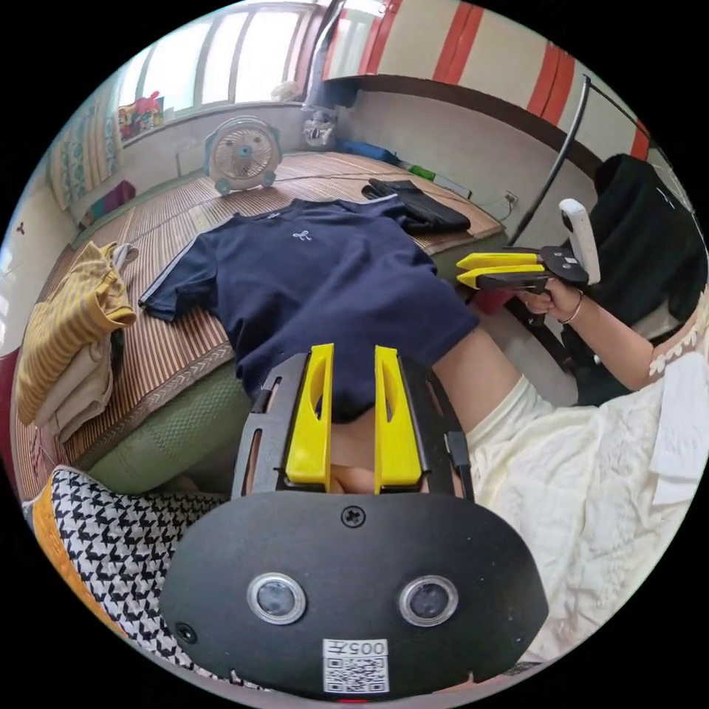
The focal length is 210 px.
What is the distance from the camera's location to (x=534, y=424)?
30.0cm

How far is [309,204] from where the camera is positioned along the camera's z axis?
644mm

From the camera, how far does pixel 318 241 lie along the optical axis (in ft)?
1.793

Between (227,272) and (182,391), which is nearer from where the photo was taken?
(182,391)

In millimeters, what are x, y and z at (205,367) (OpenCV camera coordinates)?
(-283, 17, 327)

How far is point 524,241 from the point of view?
1223mm

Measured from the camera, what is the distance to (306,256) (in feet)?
1.658

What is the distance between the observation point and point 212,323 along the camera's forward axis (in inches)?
14.48

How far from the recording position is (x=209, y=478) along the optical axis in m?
0.515

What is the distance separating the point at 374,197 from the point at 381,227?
301 millimetres

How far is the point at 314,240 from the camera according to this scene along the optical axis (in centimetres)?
54.8

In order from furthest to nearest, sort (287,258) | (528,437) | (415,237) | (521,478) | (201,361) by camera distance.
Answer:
1. (415,237)
2. (287,258)
3. (201,361)
4. (528,437)
5. (521,478)

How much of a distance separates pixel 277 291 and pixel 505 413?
0.537m

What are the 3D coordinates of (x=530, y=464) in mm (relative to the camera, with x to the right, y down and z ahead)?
(256, 157, 217)

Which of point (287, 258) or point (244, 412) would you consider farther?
point (287, 258)

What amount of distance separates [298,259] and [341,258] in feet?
0.378

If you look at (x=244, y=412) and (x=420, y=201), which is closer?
(x=244, y=412)

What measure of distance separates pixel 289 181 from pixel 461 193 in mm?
1462

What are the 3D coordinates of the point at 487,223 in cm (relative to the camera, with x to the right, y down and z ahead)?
(82.4, -85.5, 100.2)

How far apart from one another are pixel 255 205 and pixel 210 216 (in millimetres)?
187

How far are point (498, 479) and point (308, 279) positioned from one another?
1.790 ft

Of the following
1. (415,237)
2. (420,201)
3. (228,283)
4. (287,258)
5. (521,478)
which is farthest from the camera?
(420,201)

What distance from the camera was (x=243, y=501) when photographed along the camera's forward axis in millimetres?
47
